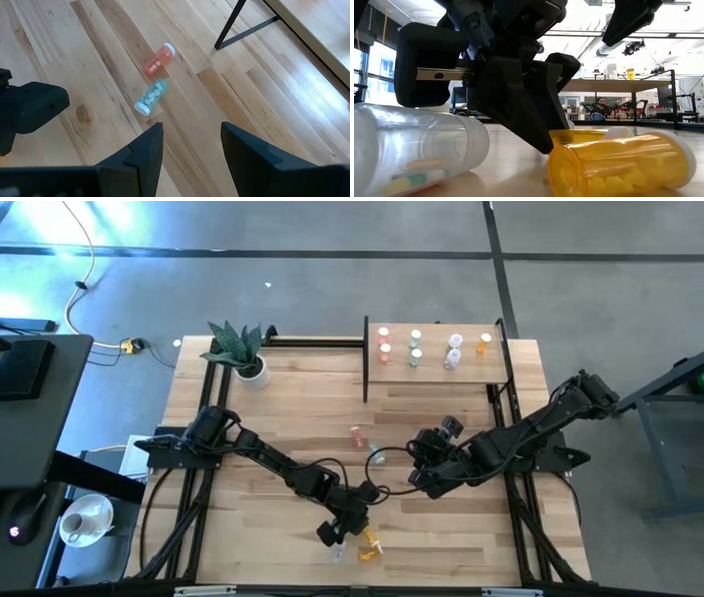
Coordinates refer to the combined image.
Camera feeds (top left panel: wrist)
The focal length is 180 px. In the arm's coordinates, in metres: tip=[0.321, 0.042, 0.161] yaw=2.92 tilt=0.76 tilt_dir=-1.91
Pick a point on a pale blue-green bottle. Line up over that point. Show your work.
Pale blue-green bottle: at (150, 98)
Going straight down, the gripper lands at: (171, 154)
Error right in the picture ≈ -0.037 m
Error up in the picture ≈ 0.082 m
Picture right, in the arm's axes = (cos(yaw), sin(yaw)) = (cos(2.92), sin(2.92)) = (-0.976, 0.220)
Picture up, in the arm's axes = (-sin(yaw), cos(yaw)) = (-0.220, -0.976)
Move = error right × picture right + error up × picture up = -0.037 × (-0.976, 0.220) + 0.082 × (-0.220, -0.976) = (0.018, -0.088) m
Goal = tip + move = (0.321, 0.042) + (0.018, -0.088) = (0.339, -0.046) m
Distance to move = √(0.018² + (-0.088)²) = 0.090 m
Lined up already (within 0.02 m)? 0.090 ≥ 0.02, so no
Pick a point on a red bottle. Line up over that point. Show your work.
Red bottle: at (159, 59)
Going straight down, the gripper lands at: (171, 154)
Error right in the picture ≈ -0.027 m
Error up in the picture ≈ 0.161 m
Picture right, in the arm's axes = (cos(yaw), sin(yaw)) = (cos(2.92), sin(2.92)) = (-0.976, 0.220)
Picture up, in the arm's axes = (-sin(yaw), cos(yaw)) = (-0.220, -0.976)
Move = error right × picture right + error up × picture up = -0.027 × (-0.976, 0.220) + 0.161 × (-0.220, -0.976) = (-0.009, -0.163) m
Goal = tip + move = (0.321, 0.042) + (-0.009, -0.163) = (0.312, -0.121) m
Distance to move = √((-0.009)² + (-0.163)²) = 0.163 m
Lined up already (within 0.02 m)? 0.163 ≥ 0.02, so no
